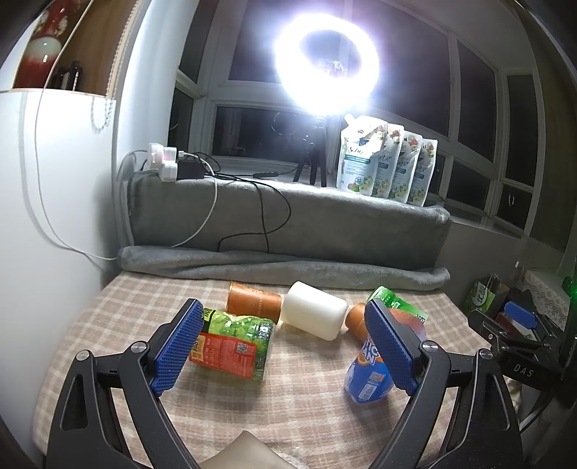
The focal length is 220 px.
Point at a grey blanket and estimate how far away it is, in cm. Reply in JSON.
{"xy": [177, 262], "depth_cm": 41.1}
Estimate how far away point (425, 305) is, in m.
0.427
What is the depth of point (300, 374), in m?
0.260
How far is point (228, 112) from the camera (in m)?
1.008
